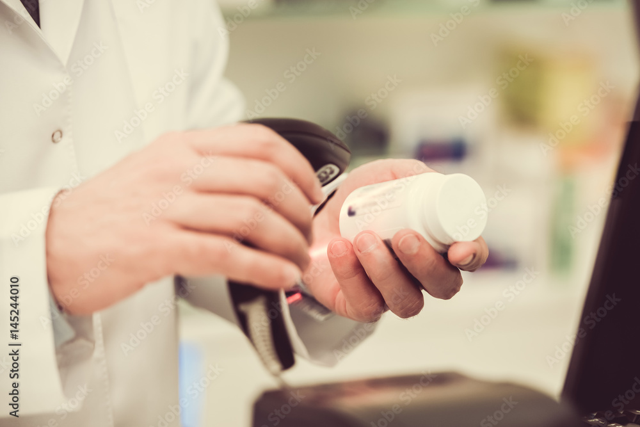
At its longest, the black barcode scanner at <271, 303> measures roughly 0.186m.
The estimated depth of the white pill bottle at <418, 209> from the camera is 0.353m.
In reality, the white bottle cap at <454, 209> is 0.039m wide.
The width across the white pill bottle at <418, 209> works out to 0.043m.
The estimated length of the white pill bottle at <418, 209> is 0.084m.
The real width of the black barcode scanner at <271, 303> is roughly 0.084m.
